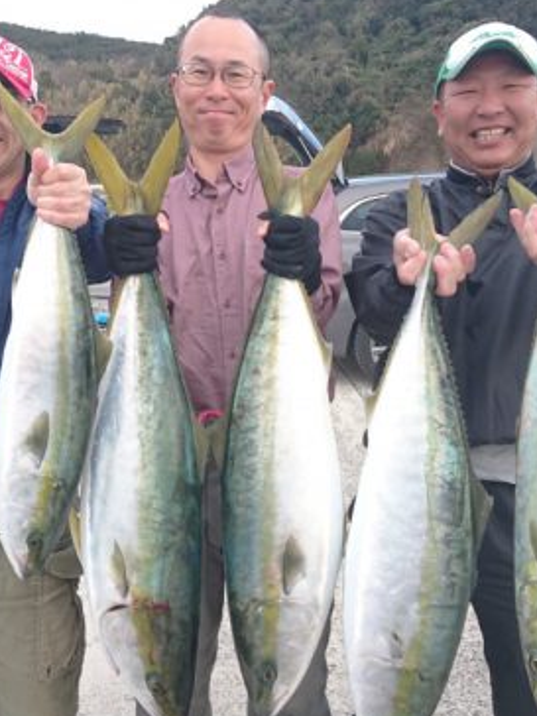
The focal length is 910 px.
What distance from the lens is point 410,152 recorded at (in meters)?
33.6

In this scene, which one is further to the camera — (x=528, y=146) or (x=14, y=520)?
(x=528, y=146)

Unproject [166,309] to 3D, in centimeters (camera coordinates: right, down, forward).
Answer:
(-24, -11, 212)

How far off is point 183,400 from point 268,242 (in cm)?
41

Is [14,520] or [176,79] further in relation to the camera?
[176,79]

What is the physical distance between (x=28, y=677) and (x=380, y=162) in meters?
32.1

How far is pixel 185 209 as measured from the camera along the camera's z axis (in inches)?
90.6

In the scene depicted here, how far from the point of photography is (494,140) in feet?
7.26

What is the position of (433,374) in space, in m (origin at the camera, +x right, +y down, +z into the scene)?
(0.35, 0.04, 1.98)

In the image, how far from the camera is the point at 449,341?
226 centimetres

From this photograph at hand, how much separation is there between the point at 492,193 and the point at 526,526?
2.80 ft

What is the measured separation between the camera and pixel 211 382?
7.53ft

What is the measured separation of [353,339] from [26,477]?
581 centimetres

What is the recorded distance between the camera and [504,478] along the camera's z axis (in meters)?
2.22

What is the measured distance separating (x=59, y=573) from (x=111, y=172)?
1022 millimetres

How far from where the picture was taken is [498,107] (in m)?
2.19

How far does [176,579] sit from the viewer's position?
6.60ft

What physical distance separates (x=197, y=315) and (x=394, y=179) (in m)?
6.03

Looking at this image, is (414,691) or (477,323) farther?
(477,323)

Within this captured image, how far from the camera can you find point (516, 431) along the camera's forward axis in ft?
7.11

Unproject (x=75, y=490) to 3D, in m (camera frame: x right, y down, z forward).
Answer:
(-0.42, 0.29, 1.99)
